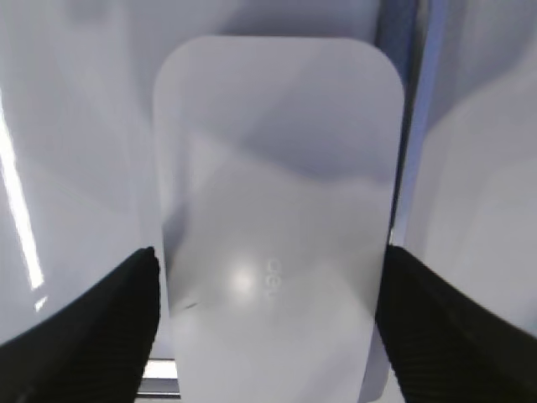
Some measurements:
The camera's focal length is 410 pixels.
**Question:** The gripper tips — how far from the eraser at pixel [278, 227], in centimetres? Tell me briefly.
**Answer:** The Euclidean distance from the gripper fingertips to the eraser at pixel [278, 227] is 2 cm.

